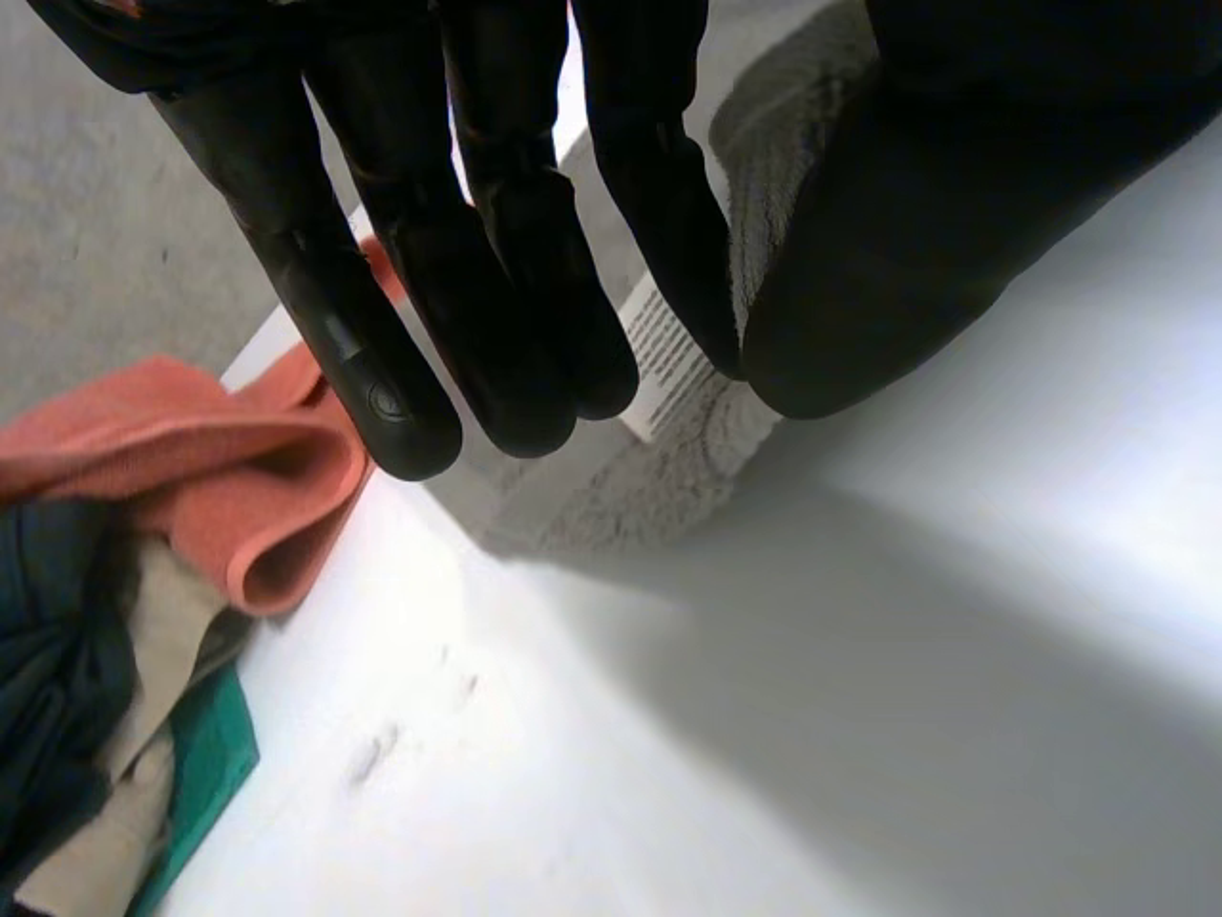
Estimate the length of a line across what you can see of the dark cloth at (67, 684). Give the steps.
Real span ≈ 13.6 cm
Endpoints: (67, 501), (67, 835)
Span in pixels = 835 − 501 = 334 px
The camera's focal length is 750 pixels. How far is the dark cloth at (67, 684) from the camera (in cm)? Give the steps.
Depth = focal length × real span ÷ span in pixels = 750 × 13.6 ÷ 334 = 30.5 cm
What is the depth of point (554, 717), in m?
0.228
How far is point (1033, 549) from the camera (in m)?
0.171
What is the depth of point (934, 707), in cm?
16.6
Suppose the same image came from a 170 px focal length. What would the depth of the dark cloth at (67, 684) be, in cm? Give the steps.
Depth = focal length × real span ÷ span in pixels = 170 × 13.6 ÷ 334 = 6.9 cm
